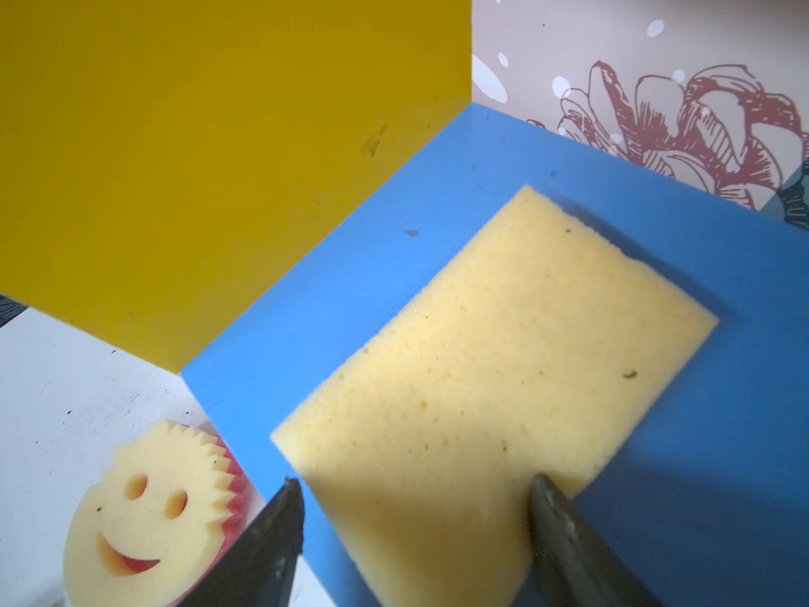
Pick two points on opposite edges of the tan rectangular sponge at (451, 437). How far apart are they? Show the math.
Physical size ≈ 12.5 cm
Opposite edges: (357, 565), (600, 237)
Size in the image = √((600 − 357)² + (565 − 237)²) = 408 px
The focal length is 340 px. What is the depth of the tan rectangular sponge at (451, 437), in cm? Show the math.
Distance from the camera = focal length × physical size / size in the image = 340 × 12.5 / 408 = 10.4 cm
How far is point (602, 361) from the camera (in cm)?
10.5
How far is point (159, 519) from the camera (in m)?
0.215
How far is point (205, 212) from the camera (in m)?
0.118
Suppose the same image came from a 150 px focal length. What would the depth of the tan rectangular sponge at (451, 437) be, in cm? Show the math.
Distance from the camera = focal length × physical size / size in the image = 150 × 12.5 / 408 = 4.6 cm
